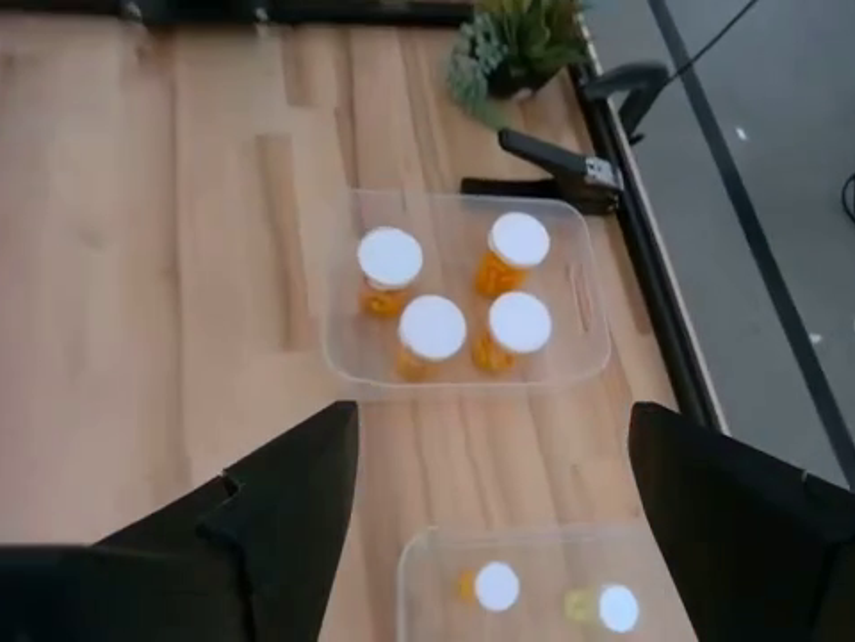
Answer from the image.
Depth of the round ribbed white cap near 496,580 from the viewer?
Approximately 34.3 centimeters.
In the gripper's camera frame: up or down to point at the round ribbed white cap near 496,580?
In the picture, down.
